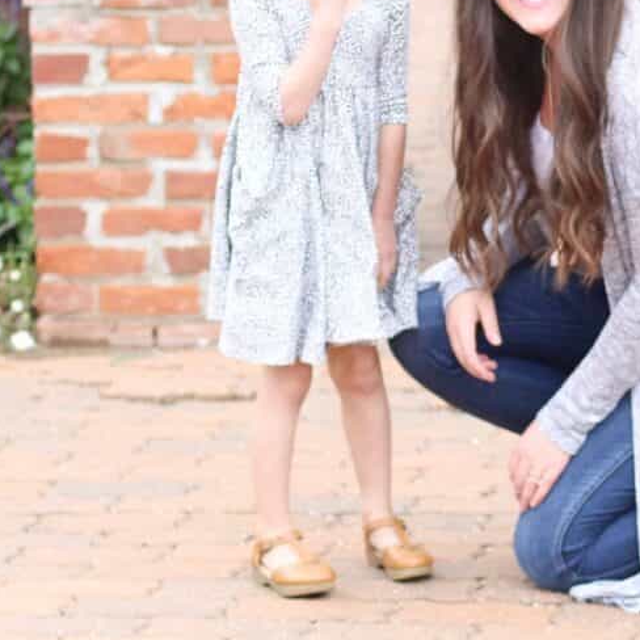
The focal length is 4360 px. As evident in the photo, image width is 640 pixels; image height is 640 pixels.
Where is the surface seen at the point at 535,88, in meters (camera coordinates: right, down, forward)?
(0.35, -0.37, 7.03)

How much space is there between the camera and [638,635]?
6.87 meters

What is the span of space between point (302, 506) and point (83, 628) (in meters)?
1.16

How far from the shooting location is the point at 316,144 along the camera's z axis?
701cm

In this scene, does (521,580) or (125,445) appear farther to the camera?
(125,445)

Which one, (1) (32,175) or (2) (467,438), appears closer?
(2) (467,438)

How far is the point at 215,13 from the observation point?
954cm

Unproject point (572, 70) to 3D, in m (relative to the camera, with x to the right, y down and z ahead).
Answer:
(0.38, -0.38, 6.60)

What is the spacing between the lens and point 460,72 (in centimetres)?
695

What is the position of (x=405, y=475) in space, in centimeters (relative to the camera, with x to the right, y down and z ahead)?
(16, 30, 835)

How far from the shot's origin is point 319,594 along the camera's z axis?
720 centimetres

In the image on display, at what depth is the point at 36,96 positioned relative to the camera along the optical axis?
964 centimetres

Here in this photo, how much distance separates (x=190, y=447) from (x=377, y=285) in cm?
162

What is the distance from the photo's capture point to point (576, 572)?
23.3ft

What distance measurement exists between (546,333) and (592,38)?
2.66 ft

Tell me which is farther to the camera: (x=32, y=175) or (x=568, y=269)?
(x=32, y=175)

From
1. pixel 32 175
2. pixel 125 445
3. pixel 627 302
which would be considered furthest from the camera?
pixel 32 175

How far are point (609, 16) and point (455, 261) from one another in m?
0.80

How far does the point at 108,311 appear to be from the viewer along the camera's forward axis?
9821mm

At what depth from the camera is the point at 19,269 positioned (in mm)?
10356

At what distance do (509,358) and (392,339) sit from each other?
20 centimetres

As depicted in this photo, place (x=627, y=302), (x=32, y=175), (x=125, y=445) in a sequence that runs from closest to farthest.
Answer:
(x=627, y=302) < (x=125, y=445) < (x=32, y=175)

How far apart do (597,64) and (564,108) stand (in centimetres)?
9
